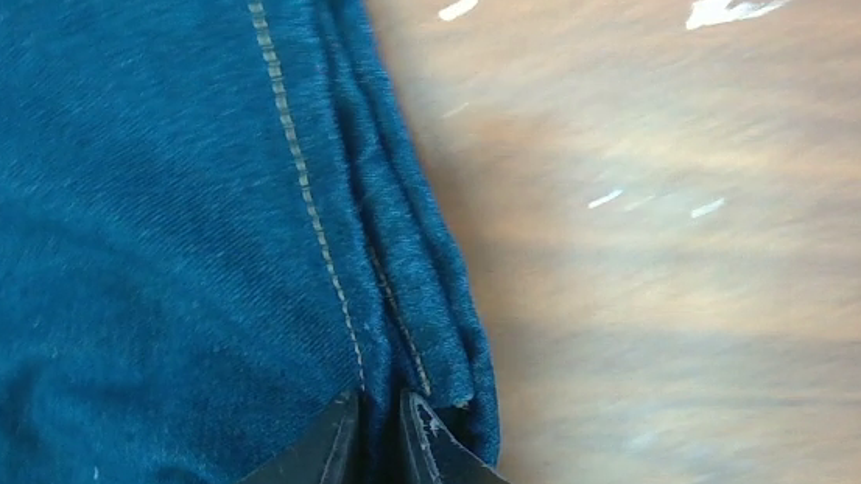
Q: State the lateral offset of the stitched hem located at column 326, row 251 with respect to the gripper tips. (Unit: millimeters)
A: Left by 11 mm.
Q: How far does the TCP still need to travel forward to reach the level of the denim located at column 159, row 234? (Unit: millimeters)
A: 26 mm.
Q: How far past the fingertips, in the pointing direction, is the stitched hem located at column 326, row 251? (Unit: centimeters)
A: 1.8 cm.
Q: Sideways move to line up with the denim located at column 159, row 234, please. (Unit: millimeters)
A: Left by 50 mm.
